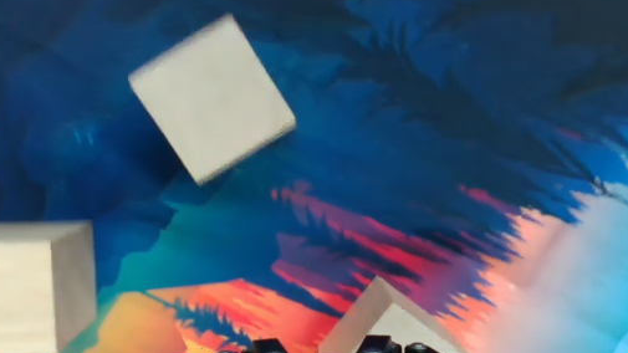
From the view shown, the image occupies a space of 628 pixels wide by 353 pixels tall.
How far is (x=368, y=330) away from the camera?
0.29m

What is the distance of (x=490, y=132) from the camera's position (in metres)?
0.34

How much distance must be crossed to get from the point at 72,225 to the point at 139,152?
5.7 cm

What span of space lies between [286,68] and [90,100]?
115mm

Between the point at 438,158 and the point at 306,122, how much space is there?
8.3 cm

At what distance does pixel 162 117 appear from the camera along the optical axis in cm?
27.6

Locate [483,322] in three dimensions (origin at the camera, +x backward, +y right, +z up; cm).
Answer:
(-35.0, 10.7, -9.2)

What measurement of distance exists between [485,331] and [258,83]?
0.21 meters

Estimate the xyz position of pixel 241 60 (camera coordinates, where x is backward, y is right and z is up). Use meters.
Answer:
(-0.276, -0.035, 0.056)

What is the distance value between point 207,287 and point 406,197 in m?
0.13

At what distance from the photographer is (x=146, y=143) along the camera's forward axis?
0.33 metres

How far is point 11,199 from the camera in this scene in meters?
0.33

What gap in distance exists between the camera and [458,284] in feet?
1.14

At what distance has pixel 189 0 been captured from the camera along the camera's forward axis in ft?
1.08

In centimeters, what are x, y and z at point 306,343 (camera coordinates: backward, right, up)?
(-34.7, -0.5, -10.5)

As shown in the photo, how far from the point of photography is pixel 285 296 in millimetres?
344

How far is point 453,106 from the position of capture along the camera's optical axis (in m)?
0.34

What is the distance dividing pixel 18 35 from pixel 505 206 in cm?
30.3
